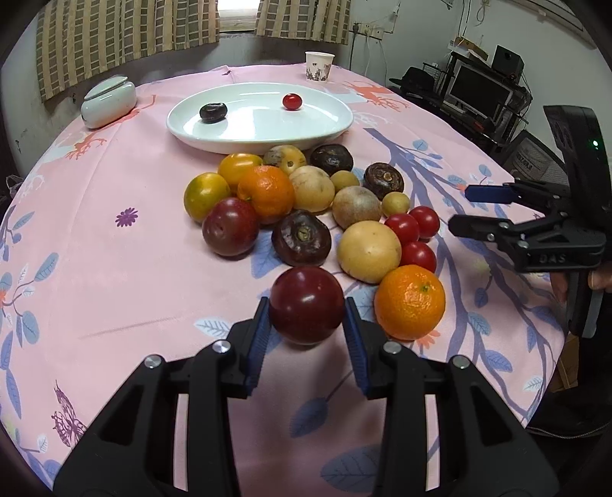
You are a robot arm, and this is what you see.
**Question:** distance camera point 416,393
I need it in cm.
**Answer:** approximately 5.2 cm

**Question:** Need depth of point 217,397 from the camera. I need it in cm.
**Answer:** approximately 5.2 cm

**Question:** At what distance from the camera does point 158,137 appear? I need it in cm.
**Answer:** approximately 26.1 cm

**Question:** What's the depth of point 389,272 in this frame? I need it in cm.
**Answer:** approximately 14.8 cm

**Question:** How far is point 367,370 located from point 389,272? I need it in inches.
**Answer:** approximately 3.6 in

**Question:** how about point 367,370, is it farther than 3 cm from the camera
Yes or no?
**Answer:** yes

